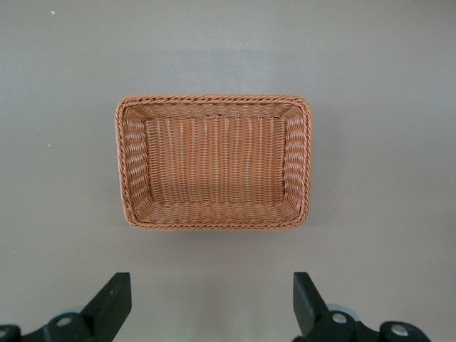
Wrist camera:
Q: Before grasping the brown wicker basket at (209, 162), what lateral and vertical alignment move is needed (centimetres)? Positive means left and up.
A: [3.1, 5.2]
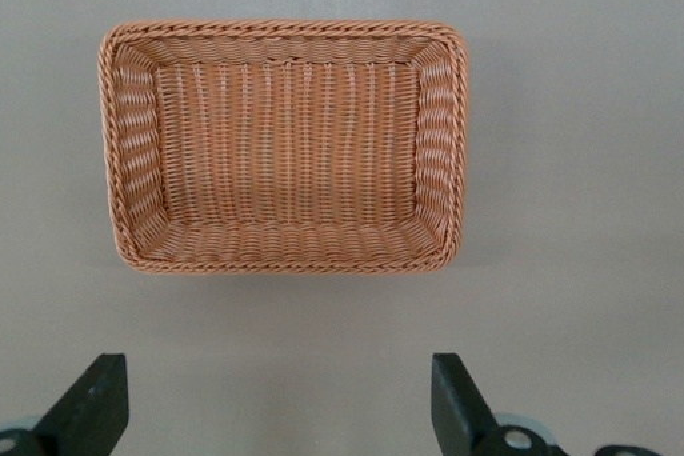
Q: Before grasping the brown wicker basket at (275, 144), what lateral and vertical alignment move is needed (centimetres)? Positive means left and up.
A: [3.0, 5.5]
